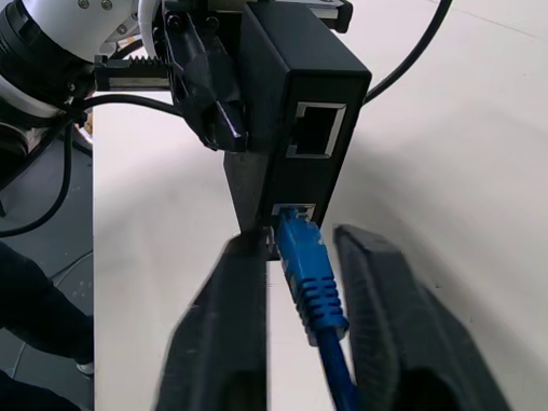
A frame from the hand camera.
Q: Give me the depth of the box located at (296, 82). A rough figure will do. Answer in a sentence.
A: Along the camera's viewing axis, the box located at (296, 82) is 4 in out.
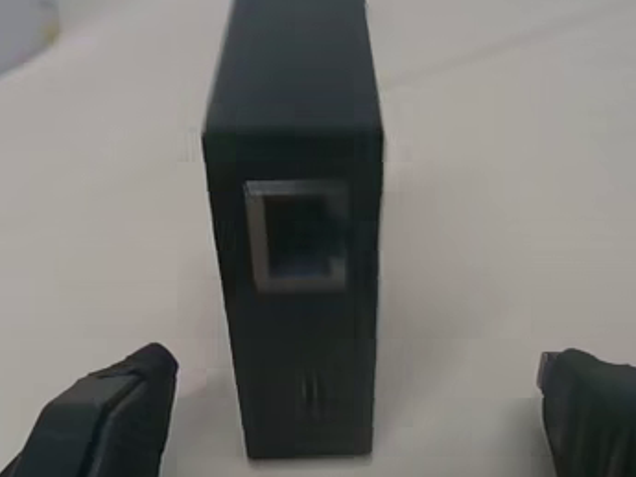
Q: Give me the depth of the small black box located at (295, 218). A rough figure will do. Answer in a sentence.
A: Along the camera's viewing axis, the small black box located at (295, 218) is 3 in out.
